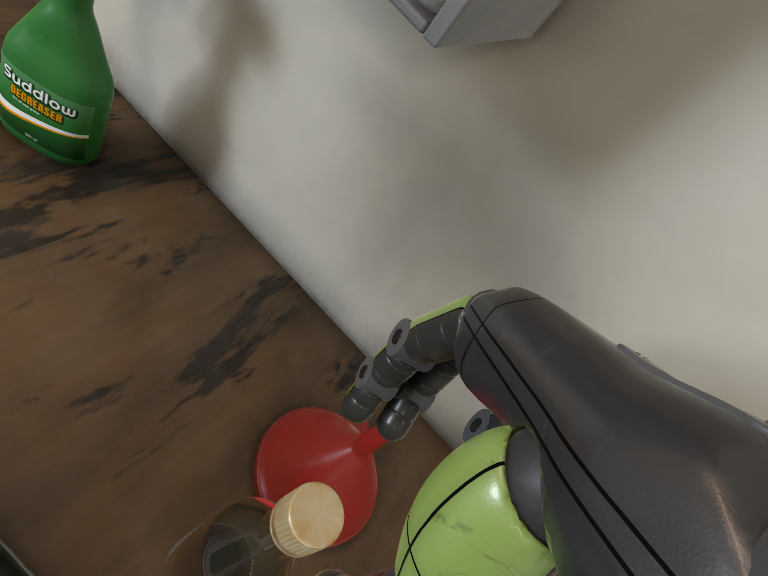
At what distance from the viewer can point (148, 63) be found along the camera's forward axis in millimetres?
497

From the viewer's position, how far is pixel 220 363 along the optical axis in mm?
421

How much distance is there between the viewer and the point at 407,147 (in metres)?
0.40

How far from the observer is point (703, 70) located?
0.939 feet

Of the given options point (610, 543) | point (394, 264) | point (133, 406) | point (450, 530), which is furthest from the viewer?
point (394, 264)

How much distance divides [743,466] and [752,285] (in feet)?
1.06

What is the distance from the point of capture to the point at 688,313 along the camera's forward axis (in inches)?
13.72

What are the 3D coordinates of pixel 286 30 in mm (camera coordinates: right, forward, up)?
(-82, 406, 216)

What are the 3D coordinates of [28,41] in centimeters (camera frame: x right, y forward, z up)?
(-27.1, 36.9, 18.8)

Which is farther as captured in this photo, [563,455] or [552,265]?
[552,265]

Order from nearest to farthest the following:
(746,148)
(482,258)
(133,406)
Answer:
(746,148) → (133,406) → (482,258)

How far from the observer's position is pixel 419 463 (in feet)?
1.58

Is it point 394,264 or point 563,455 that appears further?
point 394,264

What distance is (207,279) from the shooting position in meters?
0.46

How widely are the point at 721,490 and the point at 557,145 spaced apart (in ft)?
1.04

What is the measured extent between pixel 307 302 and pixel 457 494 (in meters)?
0.43

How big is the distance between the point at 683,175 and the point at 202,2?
1.373ft

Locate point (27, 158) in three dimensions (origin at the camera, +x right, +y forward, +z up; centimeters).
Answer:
(-31.3, 42.4, 11.4)

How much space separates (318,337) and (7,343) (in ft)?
0.83

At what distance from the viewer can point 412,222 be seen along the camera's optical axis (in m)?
0.43

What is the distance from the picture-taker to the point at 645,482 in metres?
0.07

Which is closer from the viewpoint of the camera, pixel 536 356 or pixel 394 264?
pixel 536 356

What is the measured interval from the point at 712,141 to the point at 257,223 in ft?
1.33
